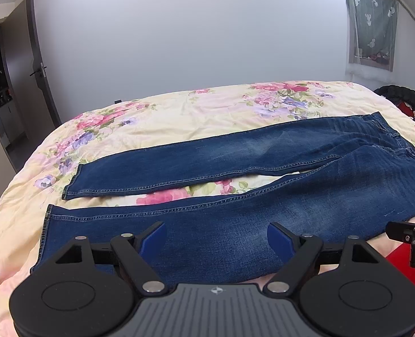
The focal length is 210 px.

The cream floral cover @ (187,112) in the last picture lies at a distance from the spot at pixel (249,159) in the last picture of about 14.1 inches.
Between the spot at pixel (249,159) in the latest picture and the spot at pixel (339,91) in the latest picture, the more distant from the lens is the spot at pixel (339,91) in the latest picture.
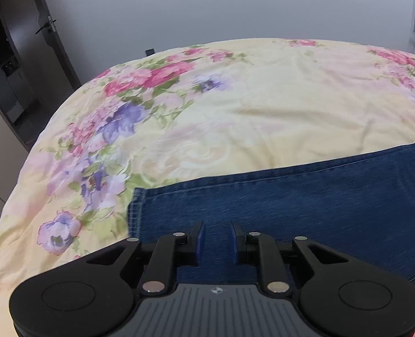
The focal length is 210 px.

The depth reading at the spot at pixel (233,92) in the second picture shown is 14.8 inches.
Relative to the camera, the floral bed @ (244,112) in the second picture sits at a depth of 13.1 inches.
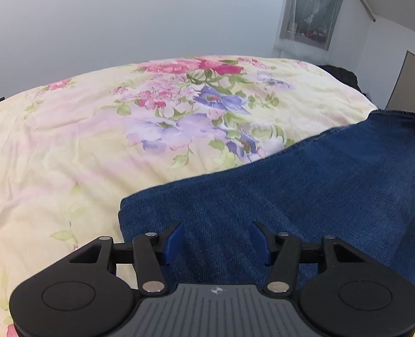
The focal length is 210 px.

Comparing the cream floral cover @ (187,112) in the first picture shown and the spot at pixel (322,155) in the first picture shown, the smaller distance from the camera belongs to the spot at pixel (322,155) in the first picture shown.
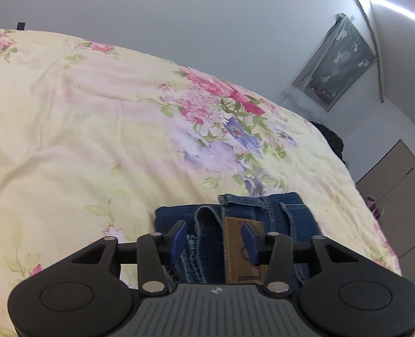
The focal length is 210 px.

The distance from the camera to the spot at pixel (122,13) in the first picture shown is 59.1 inches.
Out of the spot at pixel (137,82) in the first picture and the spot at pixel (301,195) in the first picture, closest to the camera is the spot at pixel (301,195) in the first picture.
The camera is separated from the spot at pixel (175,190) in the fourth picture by 10.7 inches.
